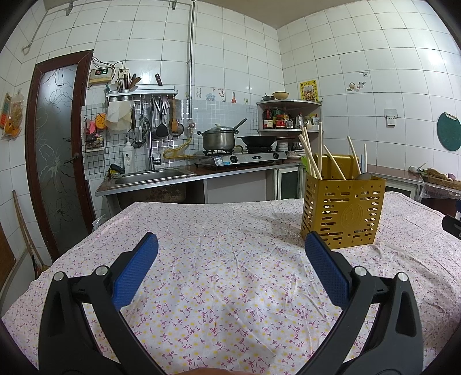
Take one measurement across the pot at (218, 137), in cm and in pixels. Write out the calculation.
True span ≈ 17.6 cm
Edges: (222, 126), (228, 149)
Span in pixels = √((228 - 222)² + (149 - 126)²) = 24 px
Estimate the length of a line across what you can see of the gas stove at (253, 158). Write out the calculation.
True span ≈ 76.5 cm
Edges: (194, 161), (286, 157)
Span in pixels = √((286 - 194)² + (161 - 157)²) = 92 px
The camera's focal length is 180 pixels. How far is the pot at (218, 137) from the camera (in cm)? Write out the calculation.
Distance = focal length · true span / span in pixels = 180 · 17.6 / 24 = 132.0 cm
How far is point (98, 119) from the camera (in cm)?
99.7
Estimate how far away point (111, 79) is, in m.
0.989
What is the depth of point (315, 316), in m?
0.143
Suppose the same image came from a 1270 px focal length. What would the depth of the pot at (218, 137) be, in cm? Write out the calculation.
Distance = focal length · true span / span in pixels = 1270 · 17.6 / 24 = 931.3 cm
